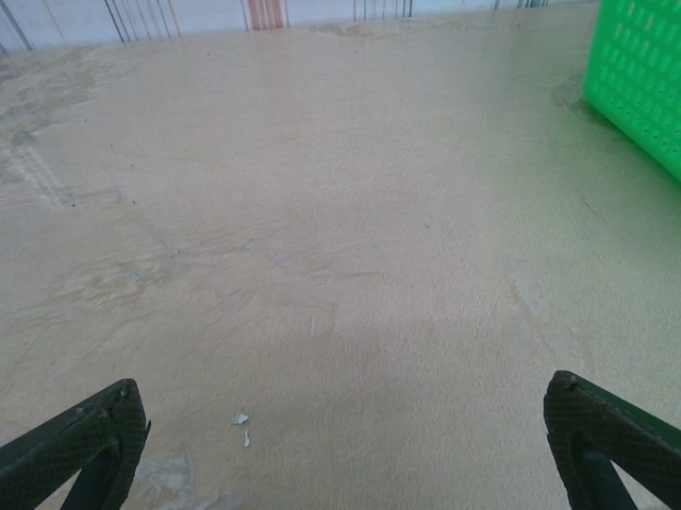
what is distance of pixel [550, 38] to the camera
A: 33.4cm
B: 135.6cm
C: 67.3cm
D: 16.6cm
A
Which is farther out, pixel [179, 405] or pixel [658, 117]?
A: pixel [658, 117]
B: pixel [179, 405]
A
what is distance between pixel [654, 44] and pixel [449, 160]
A: 11.1cm
B: 17.0cm
A
what is distance of pixel [654, 44] to the camera
A: 35.0cm
B: 11.9cm
C: 60.3cm
D: 20.4cm
D
From the camera's point of view, is pixel [449, 160] or pixel [421, 264] farther away?
A: pixel [449, 160]
B: pixel [421, 264]
A
Where along the depth axis is pixel [469, 354], counting from the camera?
A: 16.8cm
B: 67.9cm
C: 33.8cm
A
If you stretched a string from pixel [179, 405] straight to pixel [550, 38], how long would it be?
A: 58.3cm
B: 37.5cm
C: 24.1cm
B
Estimate the distance that separates pixel [469, 354] and pixel [421, 264].
A: 8.8cm
B: 16.0cm
C: 4.8cm
C
